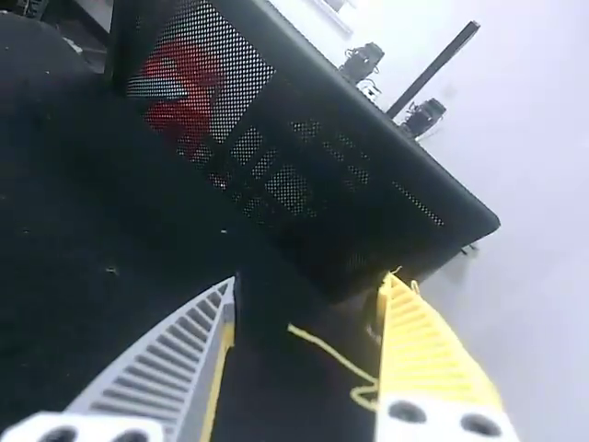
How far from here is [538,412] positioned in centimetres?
121.6

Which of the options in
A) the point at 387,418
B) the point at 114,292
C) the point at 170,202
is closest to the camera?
the point at 387,418

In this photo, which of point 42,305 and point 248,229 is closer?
point 42,305

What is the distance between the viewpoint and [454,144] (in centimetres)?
186.1

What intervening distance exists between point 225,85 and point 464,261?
5.586ft

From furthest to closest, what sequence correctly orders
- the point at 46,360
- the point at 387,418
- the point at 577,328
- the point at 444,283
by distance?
the point at 444,283, the point at 577,328, the point at 46,360, the point at 387,418

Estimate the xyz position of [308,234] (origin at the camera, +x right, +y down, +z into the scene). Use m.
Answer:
(0.031, 0.021, 0.519)

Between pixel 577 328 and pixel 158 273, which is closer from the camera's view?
pixel 158 273

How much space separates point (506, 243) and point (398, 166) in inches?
64.80

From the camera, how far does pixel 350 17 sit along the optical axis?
1859 mm

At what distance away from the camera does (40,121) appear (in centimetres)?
41.1

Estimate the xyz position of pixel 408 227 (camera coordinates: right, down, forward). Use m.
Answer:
(0.137, 0.011, 0.460)

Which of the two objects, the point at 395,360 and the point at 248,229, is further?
the point at 248,229

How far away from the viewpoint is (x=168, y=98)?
51.8 centimetres

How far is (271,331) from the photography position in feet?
1.324

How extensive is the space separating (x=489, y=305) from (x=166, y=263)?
1805 millimetres

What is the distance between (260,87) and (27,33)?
1.004ft

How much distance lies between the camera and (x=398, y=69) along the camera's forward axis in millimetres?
1860

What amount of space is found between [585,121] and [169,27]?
1780mm

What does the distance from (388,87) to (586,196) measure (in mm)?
918

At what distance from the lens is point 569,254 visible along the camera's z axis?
1691 mm

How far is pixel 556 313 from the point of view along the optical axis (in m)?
1.498

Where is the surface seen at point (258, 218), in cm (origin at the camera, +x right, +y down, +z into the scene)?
(-3.3, 0.1, 53.8)
